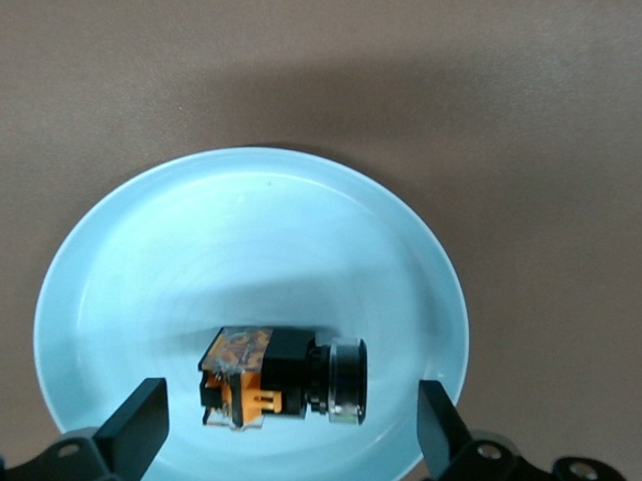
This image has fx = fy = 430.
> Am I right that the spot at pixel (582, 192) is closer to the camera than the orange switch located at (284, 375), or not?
No
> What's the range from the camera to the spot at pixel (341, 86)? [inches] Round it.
Depth: 7in.
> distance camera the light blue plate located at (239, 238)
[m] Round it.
It's 0.18m away.
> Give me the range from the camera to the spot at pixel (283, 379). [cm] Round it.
Maybe 16cm.
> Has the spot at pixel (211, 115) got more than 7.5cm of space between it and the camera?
Yes
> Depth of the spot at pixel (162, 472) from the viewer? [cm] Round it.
21cm or so.
